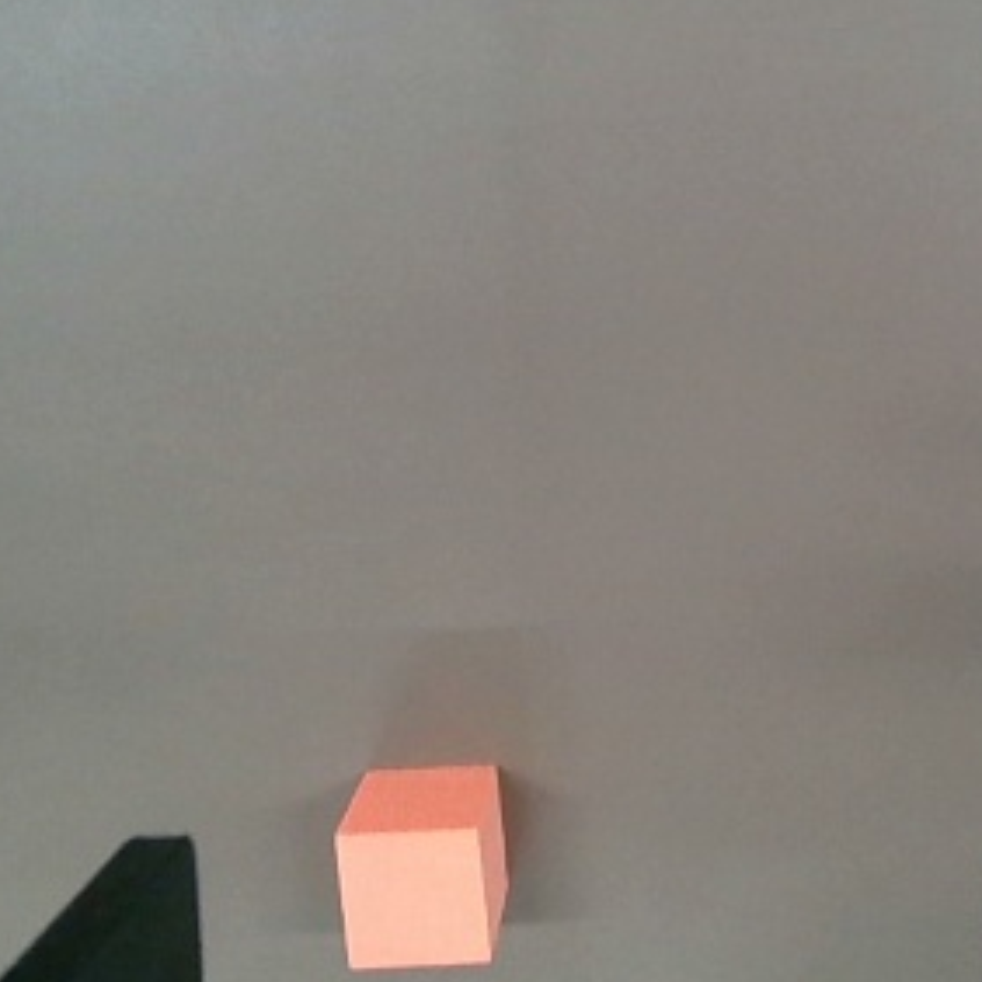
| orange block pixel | [426, 865] |
